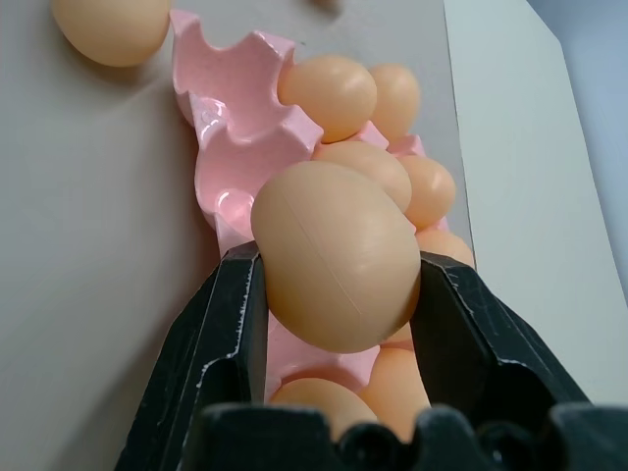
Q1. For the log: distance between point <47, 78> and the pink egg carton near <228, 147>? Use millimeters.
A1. 64

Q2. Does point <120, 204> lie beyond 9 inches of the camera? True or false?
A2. False

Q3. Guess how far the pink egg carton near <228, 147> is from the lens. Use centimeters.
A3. 14

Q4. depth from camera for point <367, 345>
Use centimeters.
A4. 9

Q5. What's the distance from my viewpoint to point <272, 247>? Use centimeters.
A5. 9

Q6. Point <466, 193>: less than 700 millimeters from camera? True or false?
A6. True

